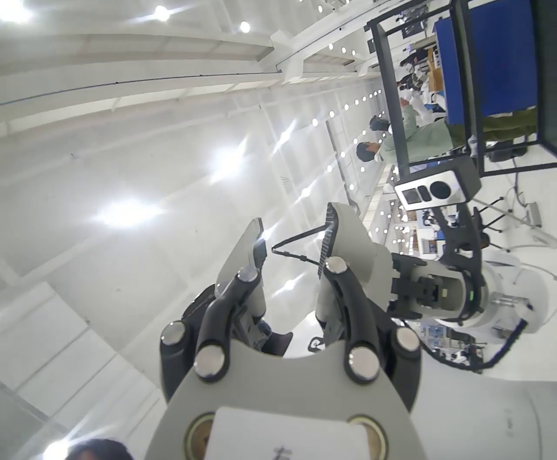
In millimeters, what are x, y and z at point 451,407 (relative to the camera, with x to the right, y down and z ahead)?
(257, 297, 299)

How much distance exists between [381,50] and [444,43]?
0.64 metres

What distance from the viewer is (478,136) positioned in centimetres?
90.9

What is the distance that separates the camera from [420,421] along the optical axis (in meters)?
0.29

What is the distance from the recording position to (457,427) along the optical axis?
275 mm

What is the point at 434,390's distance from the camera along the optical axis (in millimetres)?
322

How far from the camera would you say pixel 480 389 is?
31.3 centimetres

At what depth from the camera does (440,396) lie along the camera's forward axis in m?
0.31

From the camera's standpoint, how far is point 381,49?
91.8cm

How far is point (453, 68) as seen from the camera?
1.21 meters

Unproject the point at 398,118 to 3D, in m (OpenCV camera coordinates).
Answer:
(0.624, -0.564, 1.146)

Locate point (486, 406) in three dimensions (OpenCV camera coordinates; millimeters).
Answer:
(311, 294, 287)

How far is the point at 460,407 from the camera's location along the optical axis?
0.29 meters
